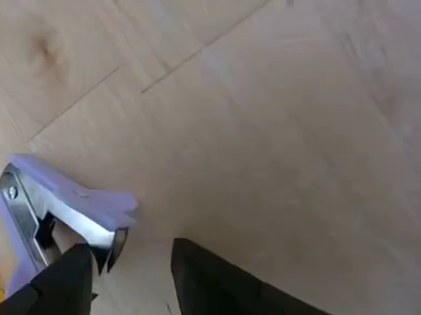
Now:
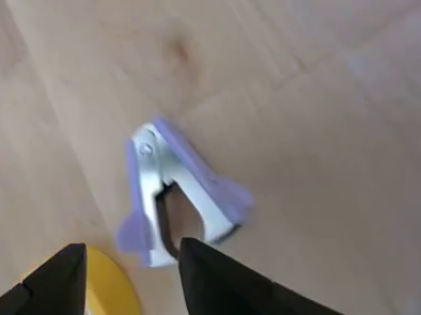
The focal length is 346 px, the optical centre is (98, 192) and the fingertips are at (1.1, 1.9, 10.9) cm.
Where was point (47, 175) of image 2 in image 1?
out of view
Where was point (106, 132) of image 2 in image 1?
out of view
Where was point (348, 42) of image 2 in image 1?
[208, 42]
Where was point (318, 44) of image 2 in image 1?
[181, 44]
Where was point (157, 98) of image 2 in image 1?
[26, 104]
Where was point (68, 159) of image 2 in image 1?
out of view
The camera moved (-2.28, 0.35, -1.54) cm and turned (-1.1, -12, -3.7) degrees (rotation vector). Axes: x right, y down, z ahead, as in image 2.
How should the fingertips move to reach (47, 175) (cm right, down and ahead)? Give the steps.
In image 1: out of view, so can't triangulate
Estimated depth ≈ 20.3 cm
Right of the camera = (x - centre x) * depth / focal length = (47 - 98) * 20.3 / 346 = -3.0 cm
Down from the camera = (y - centre y) * depth / focal length = (175 - 192) * 20.3 / 346 = -1.0 cm
Offset = (right, down, depth) - fingertips = (-3.0, -1.0, 20.3) - (1.1, 1.9, 10.9) = (-4.1, -2.9, 9.4) cm
Between the fingers? no
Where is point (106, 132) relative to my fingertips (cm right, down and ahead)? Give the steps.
In image 1: out of view, so can't triangulate
Estimated depth ≈ 16.8 cm
Right of the camera = (x - centre x) * depth / focal length = (106 - 98) * 16.8 / 346 = 0.4 cm
Down from the camera = (y - centre y) * depth / focal length = (132 - 192) * 16.8 / 346 = -2.9 cm
Offset = (right, down, depth) - fingertips = (0.4, -2.9, 16.8) - (1.1, 1.9, 10.9) = (-0.7, -4.8, 5.9) cm
Between the fingers? no
